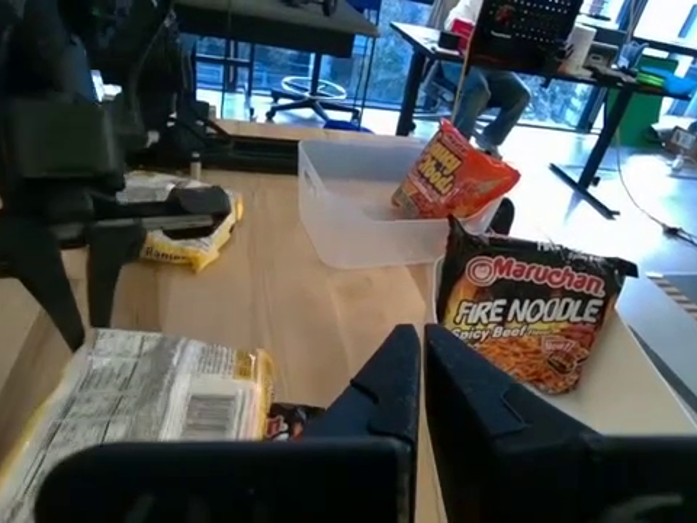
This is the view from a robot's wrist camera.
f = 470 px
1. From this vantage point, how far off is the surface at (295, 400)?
It's about 33 centimeters away.
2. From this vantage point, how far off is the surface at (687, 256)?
It's about 254 centimeters away.
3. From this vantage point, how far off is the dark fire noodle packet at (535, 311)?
It's about 34 centimeters away.
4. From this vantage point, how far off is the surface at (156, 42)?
It's about 50 centimeters away.
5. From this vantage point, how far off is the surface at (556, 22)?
It's about 210 centimeters away.
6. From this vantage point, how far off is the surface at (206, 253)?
It's about 43 centimeters away.
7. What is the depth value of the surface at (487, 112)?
I'd estimate 344 centimeters.
